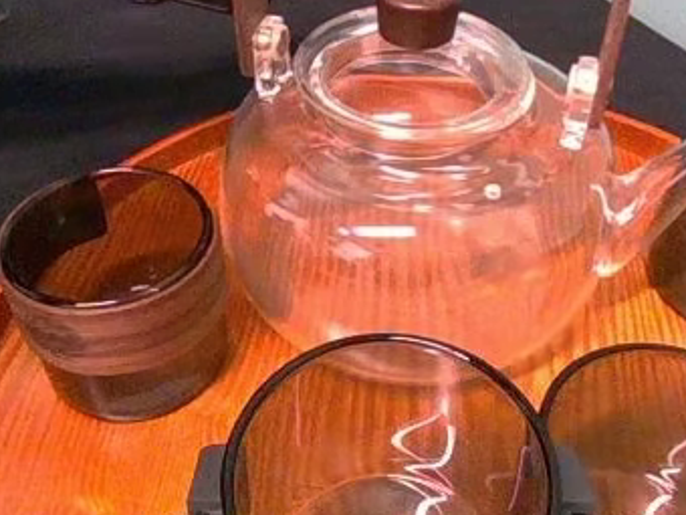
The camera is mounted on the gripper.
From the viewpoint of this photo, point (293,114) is 0.26 metres away.
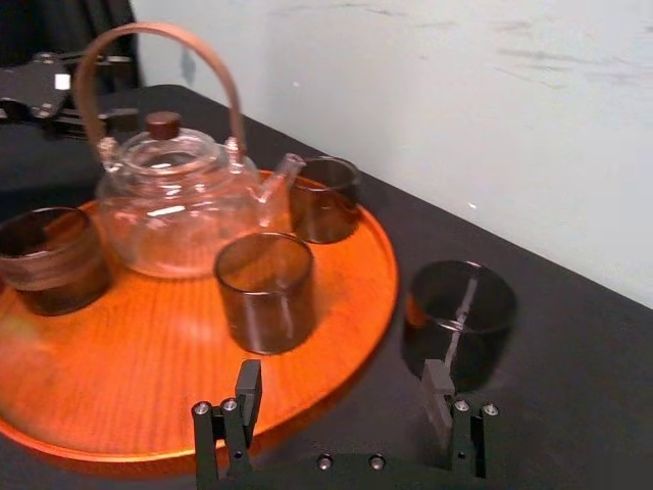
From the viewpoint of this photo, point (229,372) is 0.27 metres away.
